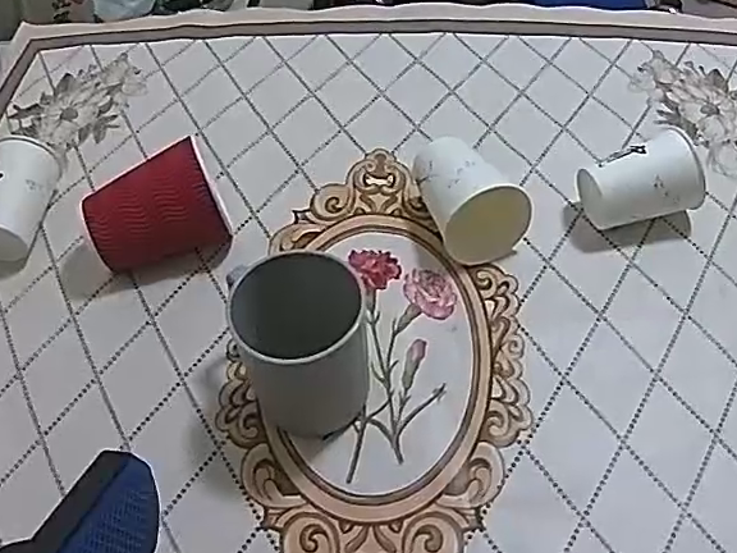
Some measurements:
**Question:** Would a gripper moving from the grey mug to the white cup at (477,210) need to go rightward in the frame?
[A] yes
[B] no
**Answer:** [A]

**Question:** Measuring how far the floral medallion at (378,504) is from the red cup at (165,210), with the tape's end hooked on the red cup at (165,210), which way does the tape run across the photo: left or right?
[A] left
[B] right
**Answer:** [B]

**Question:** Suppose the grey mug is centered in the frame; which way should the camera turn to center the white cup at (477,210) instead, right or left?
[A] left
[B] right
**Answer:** [B]

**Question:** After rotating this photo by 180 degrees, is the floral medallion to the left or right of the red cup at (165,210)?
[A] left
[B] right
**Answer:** [A]

